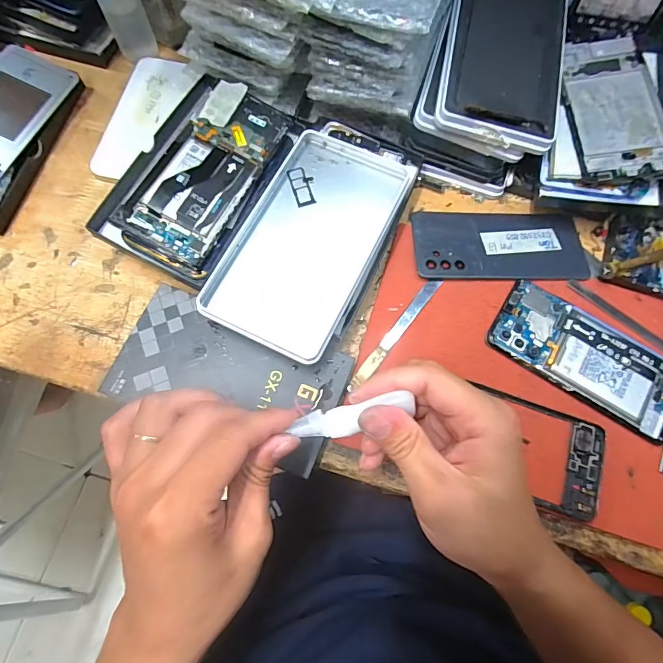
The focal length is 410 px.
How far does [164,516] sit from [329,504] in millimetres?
304

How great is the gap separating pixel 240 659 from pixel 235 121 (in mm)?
478

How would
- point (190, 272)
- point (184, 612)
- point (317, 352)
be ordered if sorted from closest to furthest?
point (184, 612) → point (317, 352) → point (190, 272)

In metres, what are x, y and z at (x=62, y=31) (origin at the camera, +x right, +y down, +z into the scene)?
(-0.253, -0.281, 0.382)

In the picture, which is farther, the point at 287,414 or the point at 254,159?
the point at 254,159

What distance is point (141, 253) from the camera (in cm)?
31.7

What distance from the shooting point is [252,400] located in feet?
0.998

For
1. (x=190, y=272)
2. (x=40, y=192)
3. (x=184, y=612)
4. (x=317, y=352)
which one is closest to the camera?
(x=184, y=612)

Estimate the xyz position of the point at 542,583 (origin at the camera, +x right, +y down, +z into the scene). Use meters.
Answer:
(0.109, 0.130, 0.210)

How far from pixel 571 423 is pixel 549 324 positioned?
0.081 metres

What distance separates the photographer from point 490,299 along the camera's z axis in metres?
0.349

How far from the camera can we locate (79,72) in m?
0.385

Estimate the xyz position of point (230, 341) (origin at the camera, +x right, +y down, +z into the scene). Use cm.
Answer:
(-7.9, 0.8, 32.0)

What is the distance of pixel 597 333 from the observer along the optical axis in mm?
335

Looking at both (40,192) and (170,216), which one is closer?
(170,216)

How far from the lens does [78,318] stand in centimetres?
33.1

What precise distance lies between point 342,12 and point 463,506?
31.9 cm

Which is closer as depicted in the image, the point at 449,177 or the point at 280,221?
the point at 280,221

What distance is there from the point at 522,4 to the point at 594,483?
405 millimetres

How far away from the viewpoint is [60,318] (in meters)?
0.330

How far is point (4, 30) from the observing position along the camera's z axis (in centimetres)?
38.7

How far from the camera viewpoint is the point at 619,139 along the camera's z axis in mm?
337
